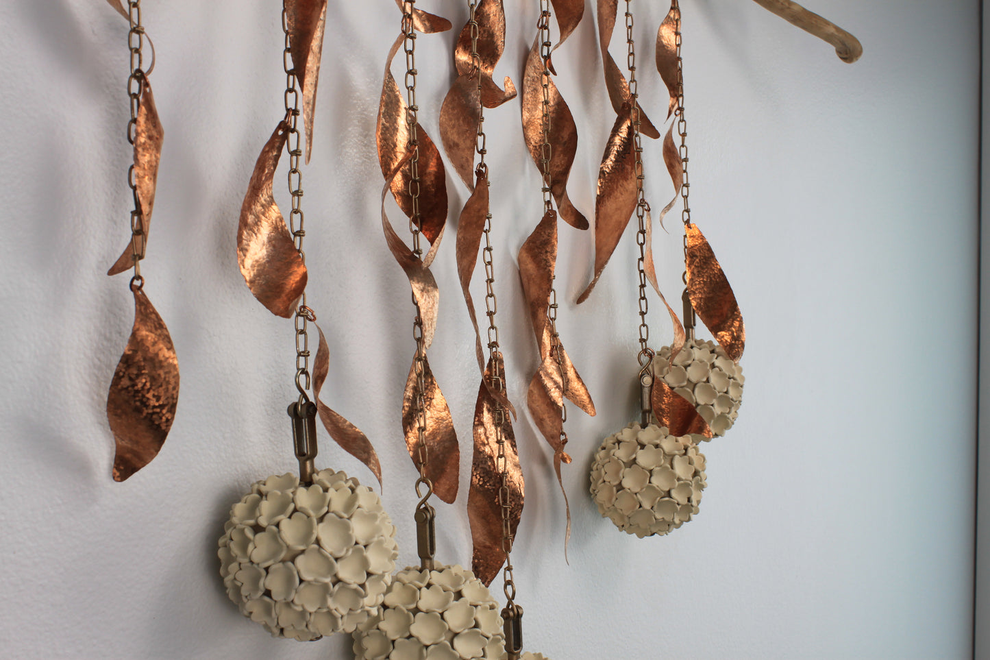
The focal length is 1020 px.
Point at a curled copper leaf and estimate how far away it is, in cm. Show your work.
Pixel: (491, 482)
Edge pixels: (489, 584), (495, 358)
Apparent size = sqrt((495 - 489)^2 + (584 - 358)^2) = 226 px
Physical size: about 14.8 cm
Depth = focal length * physical size / apparent size = 1020 * 14.8 / 226 = 66.8 cm
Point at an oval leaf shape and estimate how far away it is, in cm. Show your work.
Pixel: (269, 238)
Edge pixels: (277, 315), (279, 123)
Apparent size = sqrt((279 - 277)^2 + (315 - 123)^2) = 192 px
Physical size: about 10.4 cm
Depth = focal length * physical size / apparent size = 1020 * 10.4 / 192 = 55.2 cm
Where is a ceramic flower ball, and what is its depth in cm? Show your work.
Pixel: (308, 555)
Edge pixels: (220, 573), (393, 537)
Apparent size = sqrt((393 - 220)^2 + (573 - 537)^2) = 177 px
Physical size: about 9.1 cm
Depth = focal length * physical size / apparent size = 1020 * 9.1 / 177 = 52.4 cm
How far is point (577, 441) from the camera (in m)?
0.766
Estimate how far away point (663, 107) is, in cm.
86.2
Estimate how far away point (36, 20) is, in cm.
50.3
